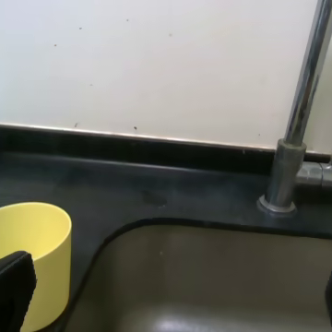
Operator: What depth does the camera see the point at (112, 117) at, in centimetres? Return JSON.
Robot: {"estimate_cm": 49.6}
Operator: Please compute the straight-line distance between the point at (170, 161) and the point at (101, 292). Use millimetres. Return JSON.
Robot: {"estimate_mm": 238}
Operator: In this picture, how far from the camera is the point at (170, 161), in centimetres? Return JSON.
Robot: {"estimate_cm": 50.0}
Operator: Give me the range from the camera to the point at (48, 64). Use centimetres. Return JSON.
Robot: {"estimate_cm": 47.2}
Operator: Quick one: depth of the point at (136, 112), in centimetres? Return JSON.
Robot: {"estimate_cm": 48.8}
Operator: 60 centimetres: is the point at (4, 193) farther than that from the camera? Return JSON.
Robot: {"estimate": false}
